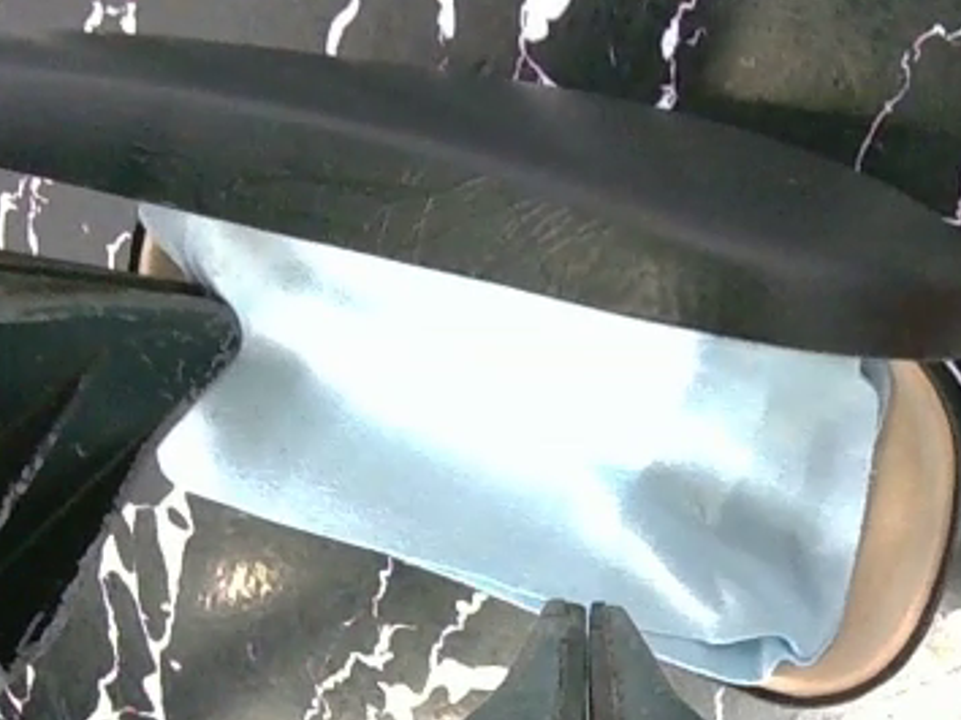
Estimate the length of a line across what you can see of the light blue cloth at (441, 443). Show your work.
Real span ≈ 11.5 cm
Opposite edges: (205, 392), (860, 535)
Apparent span = √((860 − 205)² + (535 − 392)²) = 670 px
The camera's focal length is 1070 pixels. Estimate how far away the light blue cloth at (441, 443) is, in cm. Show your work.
Distance from the camera = focal length × real span / apparent span = 1070 × 11.5 / 670 = 18.4 cm
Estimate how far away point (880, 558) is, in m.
0.17
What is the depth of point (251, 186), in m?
0.14
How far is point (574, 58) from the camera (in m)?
0.17
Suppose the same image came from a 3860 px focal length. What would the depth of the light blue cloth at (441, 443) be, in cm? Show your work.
Distance from the camera = focal length × real span / apparent span = 3860 × 11.5 / 670 = 66.3 cm
